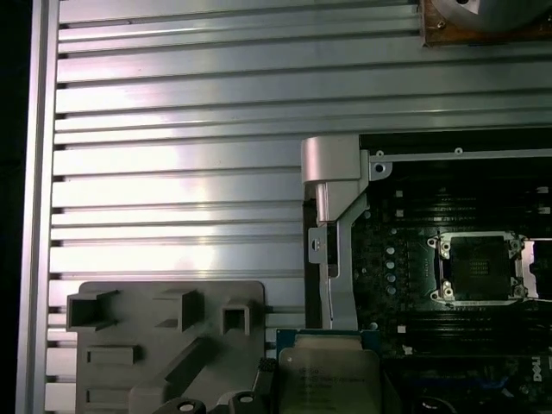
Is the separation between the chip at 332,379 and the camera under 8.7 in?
yes
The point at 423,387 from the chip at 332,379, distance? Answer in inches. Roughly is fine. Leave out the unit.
10
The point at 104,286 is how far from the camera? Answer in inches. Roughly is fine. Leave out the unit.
16
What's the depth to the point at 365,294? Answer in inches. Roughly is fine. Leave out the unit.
14
